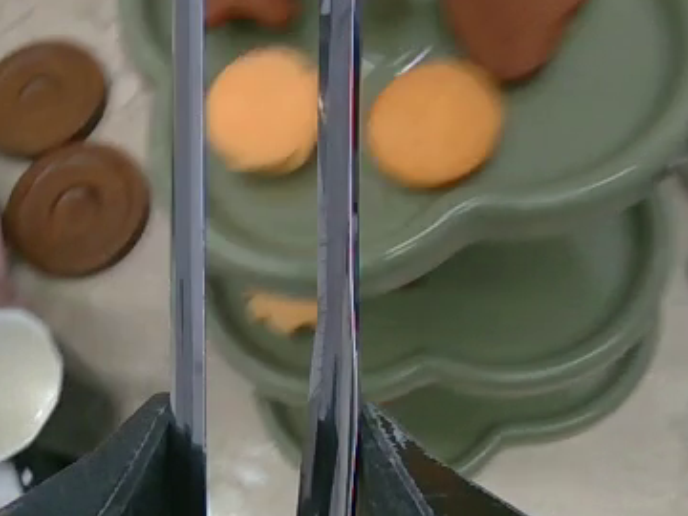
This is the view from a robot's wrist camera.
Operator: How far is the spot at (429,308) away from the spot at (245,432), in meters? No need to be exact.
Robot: 0.18 meters
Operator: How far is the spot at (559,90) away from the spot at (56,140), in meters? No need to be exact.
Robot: 0.43 meters
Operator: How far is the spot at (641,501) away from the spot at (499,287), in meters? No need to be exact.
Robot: 0.18 meters
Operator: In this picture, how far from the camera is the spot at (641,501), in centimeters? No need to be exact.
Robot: 43 centimeters
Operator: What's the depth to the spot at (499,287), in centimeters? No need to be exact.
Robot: 34 centimeters
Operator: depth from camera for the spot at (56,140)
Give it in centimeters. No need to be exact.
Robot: 56 centimeters
